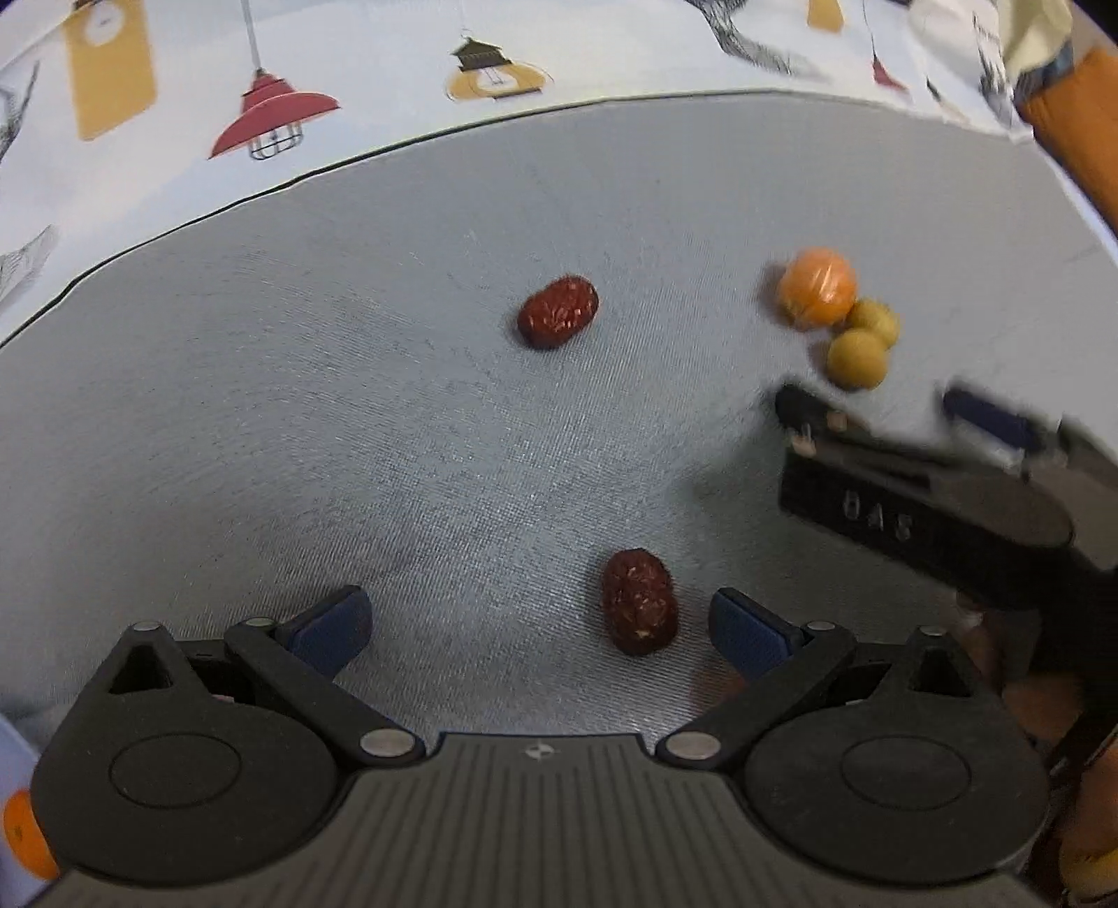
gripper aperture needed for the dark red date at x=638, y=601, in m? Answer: It measures about 0.021m.
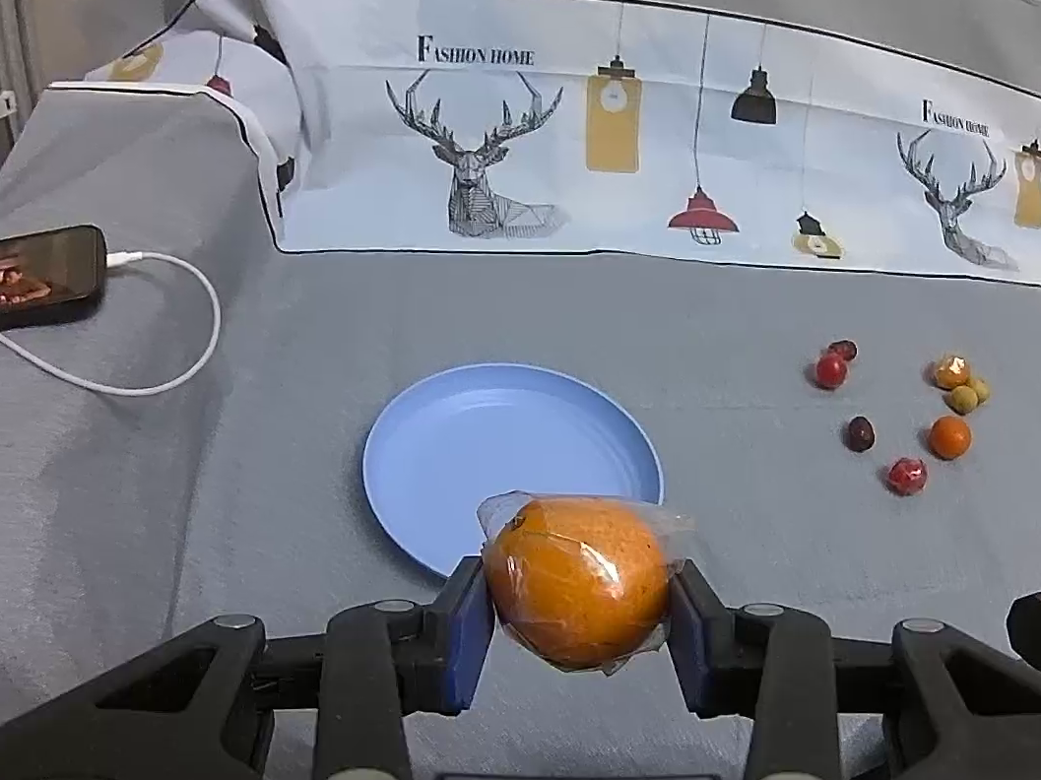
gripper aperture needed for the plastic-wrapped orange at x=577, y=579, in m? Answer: It measures about 0.032m.
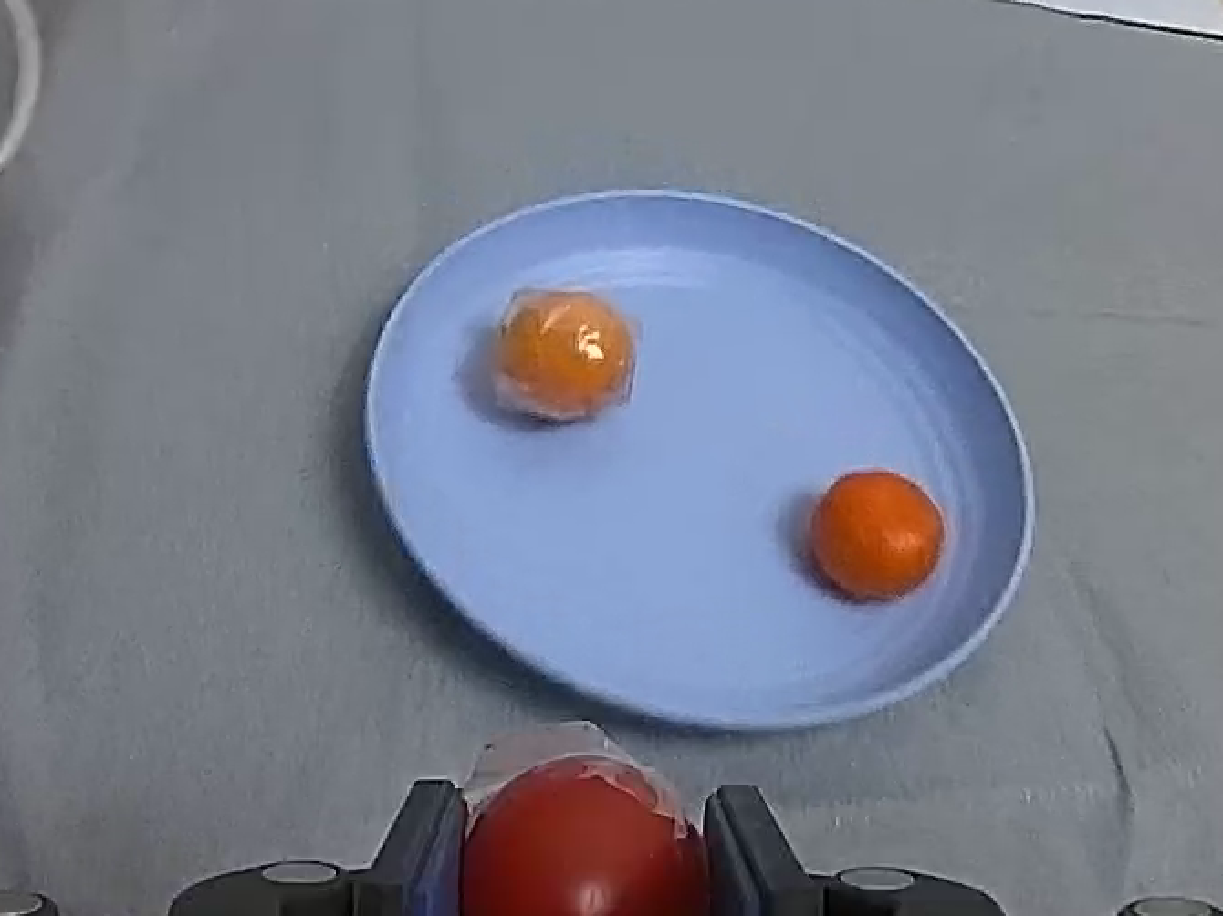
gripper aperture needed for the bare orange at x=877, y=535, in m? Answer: It measures about 0.041m.
